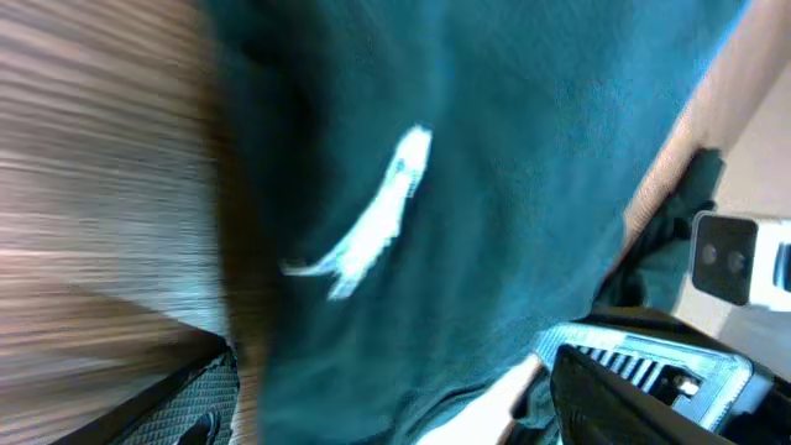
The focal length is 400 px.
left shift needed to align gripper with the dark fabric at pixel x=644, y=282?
no
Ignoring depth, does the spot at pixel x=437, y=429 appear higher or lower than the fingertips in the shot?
lower
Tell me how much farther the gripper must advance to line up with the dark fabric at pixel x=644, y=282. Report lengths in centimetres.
26.6 cm
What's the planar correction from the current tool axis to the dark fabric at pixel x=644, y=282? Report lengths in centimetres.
right 25.2 cm, then down 15.9 cm
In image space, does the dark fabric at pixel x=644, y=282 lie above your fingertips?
yes
